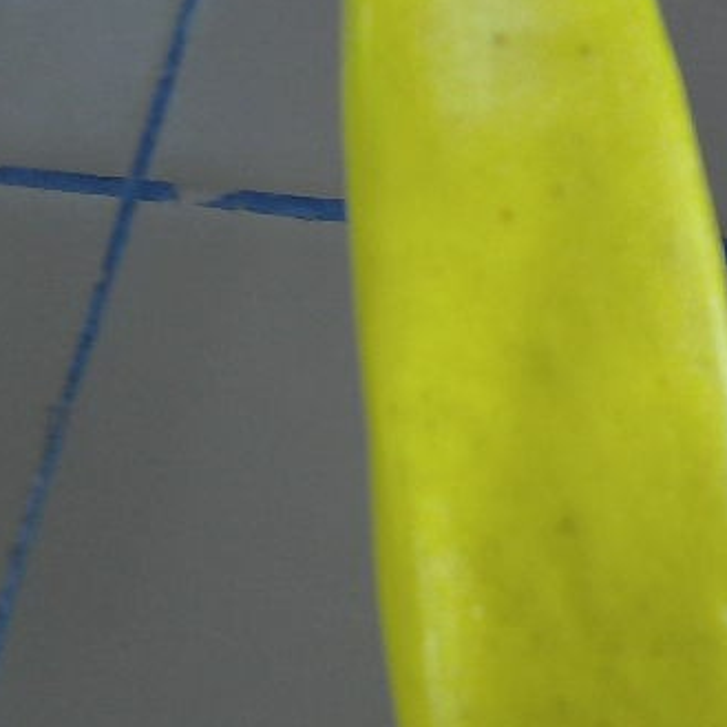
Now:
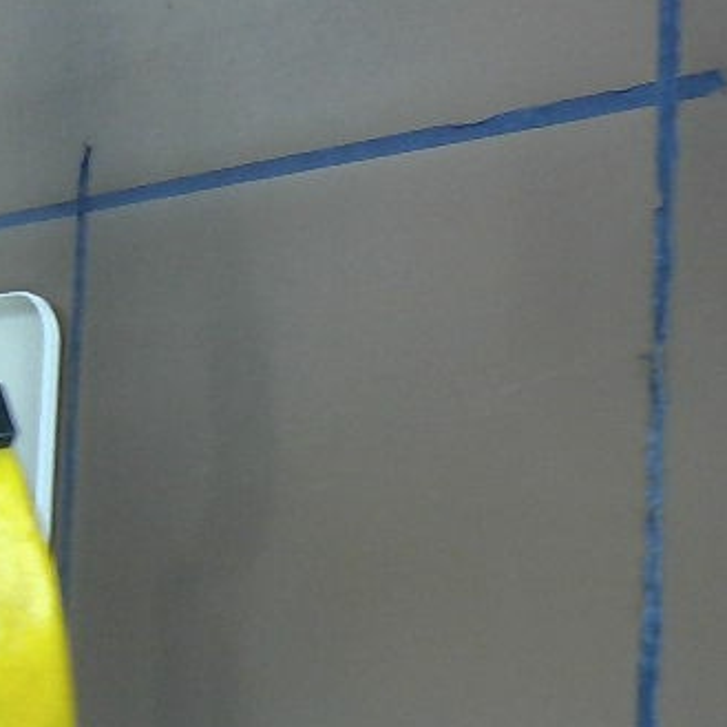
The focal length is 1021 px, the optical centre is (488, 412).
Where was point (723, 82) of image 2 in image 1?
[173, 195]
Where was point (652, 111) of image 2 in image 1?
[117, 201]
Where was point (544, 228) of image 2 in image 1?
[11, 276]
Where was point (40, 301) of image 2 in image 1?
out of view
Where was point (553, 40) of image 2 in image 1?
[66, 119]
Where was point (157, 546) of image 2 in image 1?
out of view
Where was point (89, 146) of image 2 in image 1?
out of view
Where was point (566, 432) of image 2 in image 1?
out of view
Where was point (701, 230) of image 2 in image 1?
[123, 312]
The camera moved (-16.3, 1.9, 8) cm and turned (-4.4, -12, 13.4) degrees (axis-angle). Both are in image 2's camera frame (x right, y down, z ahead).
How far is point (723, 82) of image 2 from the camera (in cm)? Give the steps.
Same point in image 1: (173, 195)
Lens distortion: small
Corrected for the turn = (173, 195) rotated by (4.4, 12, -13.4) degrees = (342, 177)
Shift in x = 342 − 723 = -381 px
Pixels from centre = 342 − 488 = -146 px
Depth = (focal length × move right − pixels from centre × move ahead) ÷ shift = (1021 × (-16.3) − (-146) × 8) ÷ (-381) = (-16642.3 − (-1168)) ÷ (-381) = -15474.3 ÷ (-381) = 40.6 cm
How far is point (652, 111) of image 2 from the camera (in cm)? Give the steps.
Same point in image 1: (117, 201)
Lens distortion: small
Corrected for the turn = (117, 201) rotated by (4.4, 12, -13.4) degrees = (294, 197)
Shift in x = 294 − 652 = -358 px
Pixels from centre = 294 − 488 = -194 px
Depth = (focal length × move right − pixels from centre × move ahead) ÷ shift = (1021 × (-16.3) − (-194) × 8) ÷ (-358) = (-16642.3 − (-1552)) ÷ (-358) = -15090.3 ÷ (-358) = 42.2 cm
